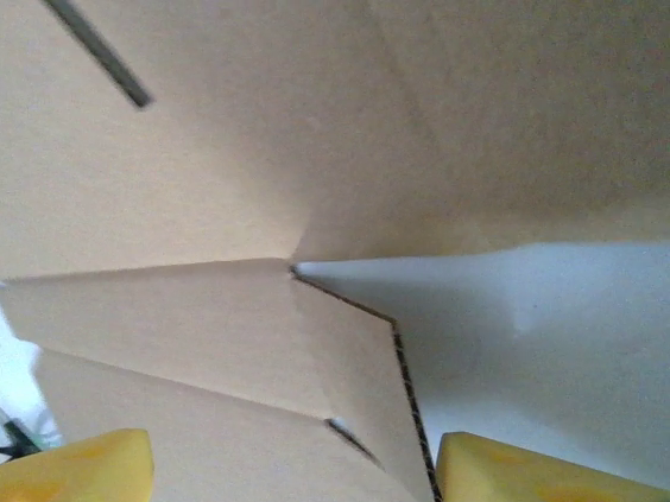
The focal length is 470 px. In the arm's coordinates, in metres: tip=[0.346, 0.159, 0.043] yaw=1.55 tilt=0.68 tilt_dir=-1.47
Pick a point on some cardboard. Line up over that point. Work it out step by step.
Cardboard: pixel (311, 131)
Where the gripper would land: (373, 370)
Offset right in the picture ≈ -0.022 m
Offset up in the picture ≈ 0.054 m
Picture right, in the arm's axes = (cos(yaw), sin(yaw)) = (cos(1.55), sin(1.55)) = (0.021, 1.000)
Picture up, in the arm's axes = (-sin(yaw), cos(yaw)) = (-1.000, 0.021)
Move = offset right × picture right + offset up × picture up = -0.022 × (0.021, 1.000) + 0.054 × (-1.000, 0.021) = (-0.054, -0.021) m
New position = tip + move = (0.346, 0.159) + (-0.054, -0.021) = (0.292, 0.138) m
Distance to move = √((-0.054)² + (-0.021)²) = 0.058 m
Lined up before the move (within 0.02 m)? 0.058 ≥ 0.02, so no
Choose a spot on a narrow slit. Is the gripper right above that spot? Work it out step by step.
Narrow slit: pixel (119, 74)
Where the gripper would land: (373, 370)
Offset right in the picture ≈ -0.089 m
Offset up in the picture ≈ 0.060 m
Picture right, in the arm's axes = (cos(yaw), sin(yaw)) = (cos(1.55), sin(1.55)) = (0.021, 1.000)
Picture up, in the arm's axes = (-sin(yaw), cos(yaw)) = (-1.000, 0.021)
Move = offset right × picture right + offset up × picture up = -0.089 × (0.021, 1.000) + 0.060 × (-1.000, 0.021) = (-0.062, -0.088) m
New position = tip + move = (0.346, 0.159) + (-0.062, -0.088) = (0.284, 0.071) m
Distance to move = √((-0.062)² + (-0.088)²) = 0.108 m
Lined up (within 0.02 m)? 0.108 ≥ 0.02, so no
